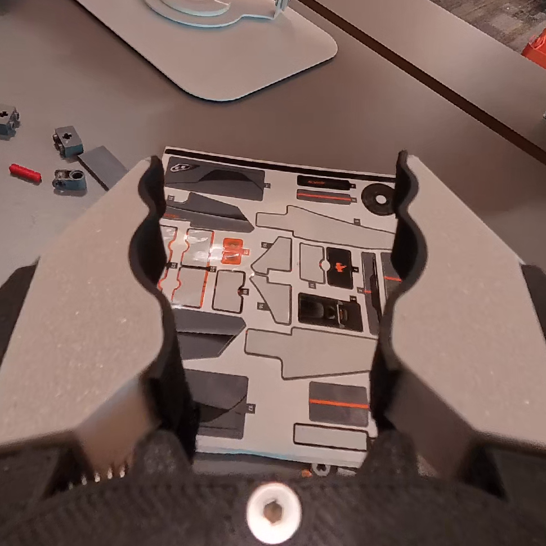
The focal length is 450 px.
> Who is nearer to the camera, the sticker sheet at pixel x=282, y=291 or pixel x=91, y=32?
the sticker sheet at pixel x=282, y=291
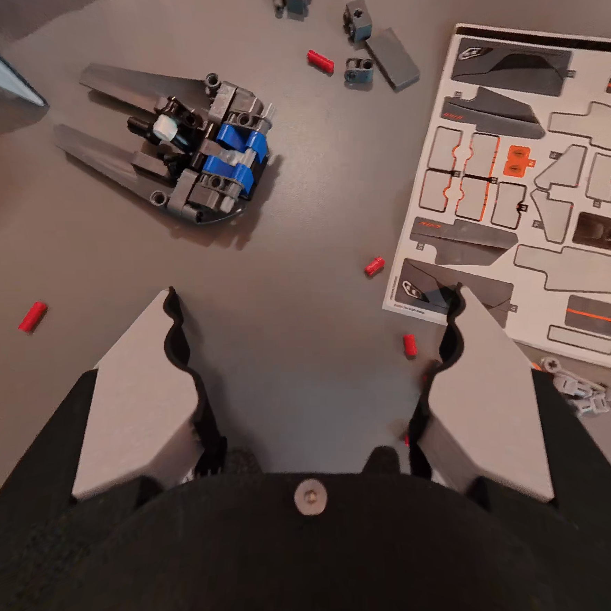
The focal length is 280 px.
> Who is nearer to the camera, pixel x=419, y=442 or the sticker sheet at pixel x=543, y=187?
pixel x=419, y=442
